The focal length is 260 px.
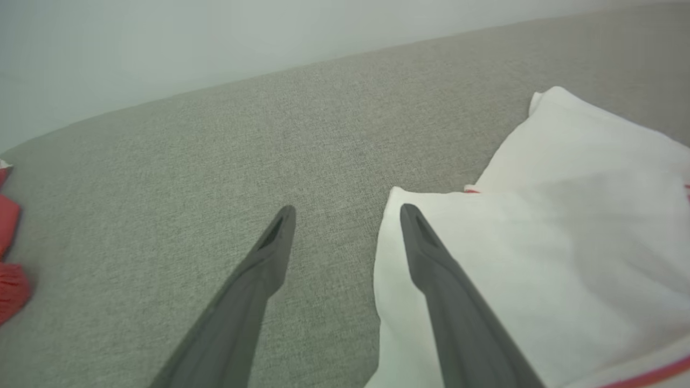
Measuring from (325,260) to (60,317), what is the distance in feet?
0.526

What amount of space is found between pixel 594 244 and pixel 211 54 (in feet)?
1.587

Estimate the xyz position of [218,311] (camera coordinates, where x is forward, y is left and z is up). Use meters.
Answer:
(0.064, 0.031, -0.026)

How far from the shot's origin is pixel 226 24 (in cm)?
36.1

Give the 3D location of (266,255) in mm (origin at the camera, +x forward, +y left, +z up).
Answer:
(82, 24, -15)

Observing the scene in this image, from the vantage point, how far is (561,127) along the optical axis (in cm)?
18.7

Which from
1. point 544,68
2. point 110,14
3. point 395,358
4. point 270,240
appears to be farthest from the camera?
point 110,14

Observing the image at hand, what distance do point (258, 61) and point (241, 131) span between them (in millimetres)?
259

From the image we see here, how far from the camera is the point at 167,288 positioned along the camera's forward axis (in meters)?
0.147

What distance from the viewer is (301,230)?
159 mm

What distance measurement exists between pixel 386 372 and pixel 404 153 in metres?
0.134

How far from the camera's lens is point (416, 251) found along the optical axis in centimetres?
8.4

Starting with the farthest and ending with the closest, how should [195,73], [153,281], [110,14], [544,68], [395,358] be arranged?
[195,73], [110,14], [544,68], [153,281], [395,358]

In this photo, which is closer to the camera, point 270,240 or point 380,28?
point 270,240

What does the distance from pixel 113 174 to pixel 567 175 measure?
33.3 cm

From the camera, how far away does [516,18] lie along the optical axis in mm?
453

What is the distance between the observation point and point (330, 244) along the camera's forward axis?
153mm

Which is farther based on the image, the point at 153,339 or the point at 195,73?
the point at 195,73

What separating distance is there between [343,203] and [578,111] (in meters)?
0.197

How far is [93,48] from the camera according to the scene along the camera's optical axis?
0.339 m

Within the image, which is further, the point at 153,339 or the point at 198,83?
the point at 198,83

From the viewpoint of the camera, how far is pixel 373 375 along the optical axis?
0.120 meters

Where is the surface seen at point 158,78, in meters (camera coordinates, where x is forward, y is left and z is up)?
(0.392, 0.287, 0.195)
